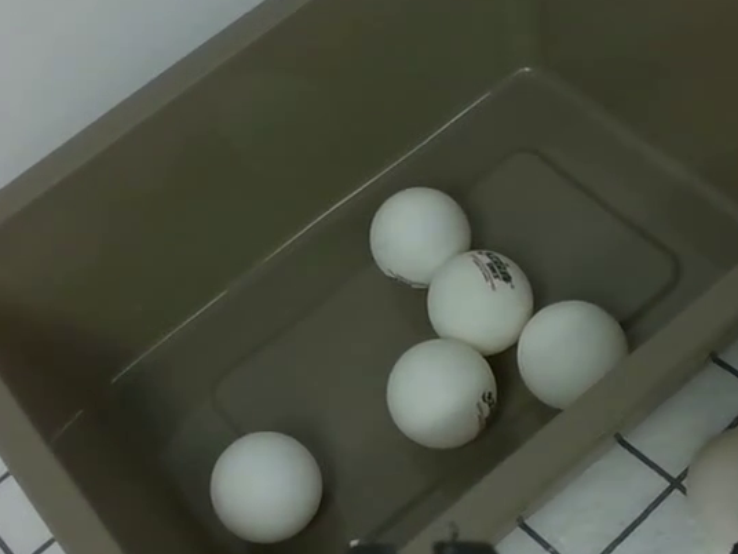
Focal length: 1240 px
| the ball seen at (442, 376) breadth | 0.037 m. |
